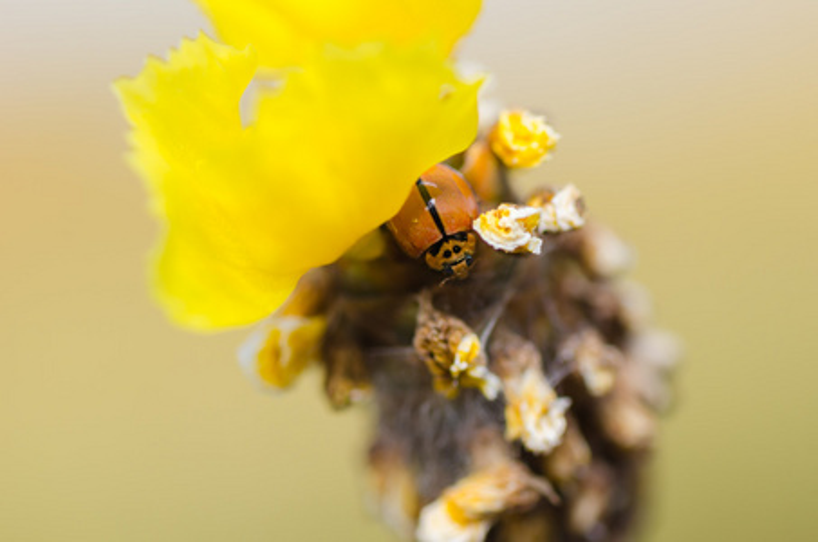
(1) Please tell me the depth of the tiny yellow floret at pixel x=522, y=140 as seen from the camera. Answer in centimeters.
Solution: 7.0 centimeters
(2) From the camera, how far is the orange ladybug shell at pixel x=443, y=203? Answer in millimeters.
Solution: 64 millimeters
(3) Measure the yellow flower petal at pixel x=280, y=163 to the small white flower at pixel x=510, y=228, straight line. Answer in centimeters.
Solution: 1.1 centimeters
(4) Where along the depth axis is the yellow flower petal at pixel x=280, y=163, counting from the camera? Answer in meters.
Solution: 0.059 meters
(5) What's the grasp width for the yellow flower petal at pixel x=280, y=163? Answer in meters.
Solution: 0.015 meters
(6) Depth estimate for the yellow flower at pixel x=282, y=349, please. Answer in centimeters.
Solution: 7.2 centimeters
